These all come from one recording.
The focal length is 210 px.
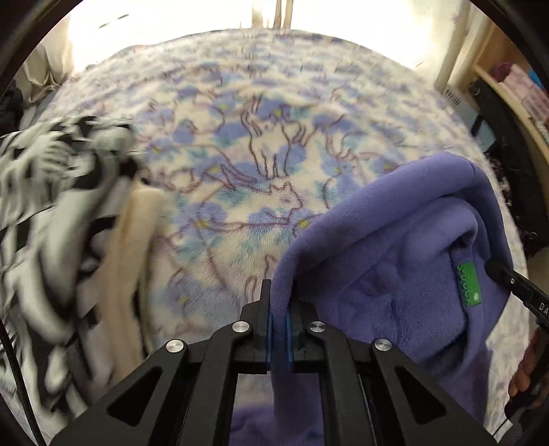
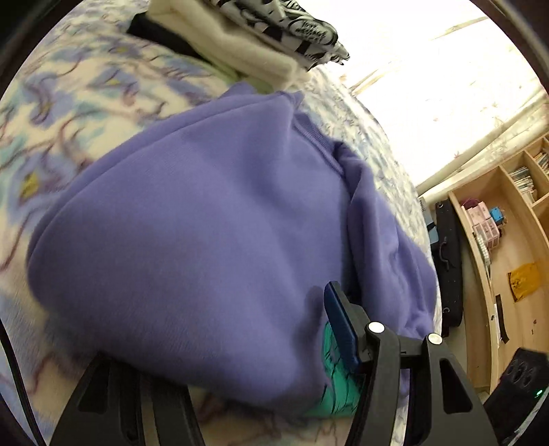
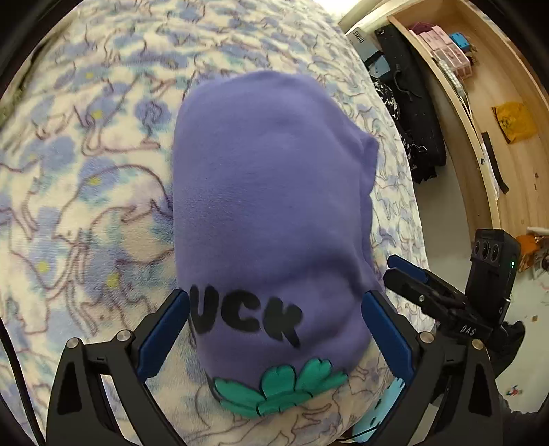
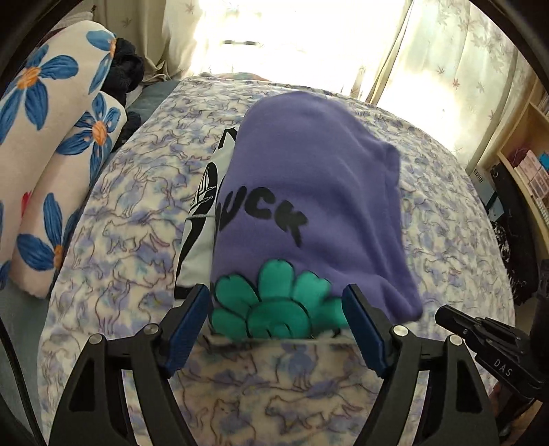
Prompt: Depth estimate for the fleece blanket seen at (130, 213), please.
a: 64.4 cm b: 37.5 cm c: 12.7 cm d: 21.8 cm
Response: b

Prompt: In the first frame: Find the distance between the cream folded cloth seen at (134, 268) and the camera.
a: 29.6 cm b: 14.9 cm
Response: b

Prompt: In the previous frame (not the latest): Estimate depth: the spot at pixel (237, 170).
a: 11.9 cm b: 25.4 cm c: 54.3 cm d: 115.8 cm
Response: a

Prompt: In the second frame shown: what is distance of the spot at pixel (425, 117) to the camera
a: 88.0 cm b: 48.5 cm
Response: a

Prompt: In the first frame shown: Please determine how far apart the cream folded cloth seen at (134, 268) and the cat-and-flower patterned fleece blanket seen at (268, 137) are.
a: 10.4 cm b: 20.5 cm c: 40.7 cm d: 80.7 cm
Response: b

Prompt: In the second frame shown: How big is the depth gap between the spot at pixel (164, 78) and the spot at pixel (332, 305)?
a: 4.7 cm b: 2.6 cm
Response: a

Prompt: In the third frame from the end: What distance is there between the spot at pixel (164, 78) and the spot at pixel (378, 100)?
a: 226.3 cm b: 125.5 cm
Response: b

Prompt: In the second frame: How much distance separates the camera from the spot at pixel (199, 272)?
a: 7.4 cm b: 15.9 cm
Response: a

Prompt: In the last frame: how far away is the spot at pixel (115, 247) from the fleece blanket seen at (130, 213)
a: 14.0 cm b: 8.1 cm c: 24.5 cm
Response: b

